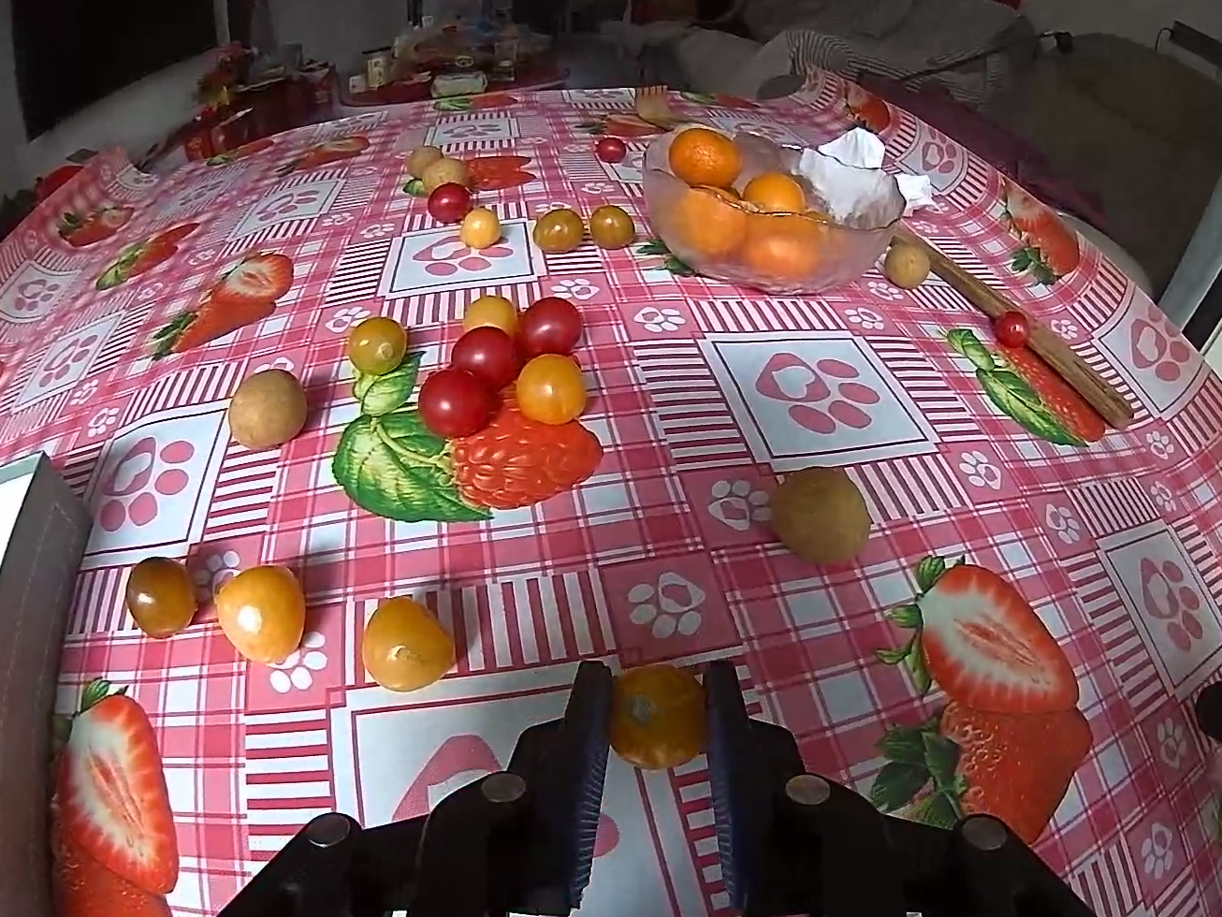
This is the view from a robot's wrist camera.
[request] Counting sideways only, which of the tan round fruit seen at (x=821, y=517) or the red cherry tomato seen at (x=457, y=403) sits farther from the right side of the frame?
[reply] The red cherry tomato.
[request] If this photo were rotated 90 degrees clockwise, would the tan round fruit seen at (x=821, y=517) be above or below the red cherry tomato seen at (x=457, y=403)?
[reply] Below.
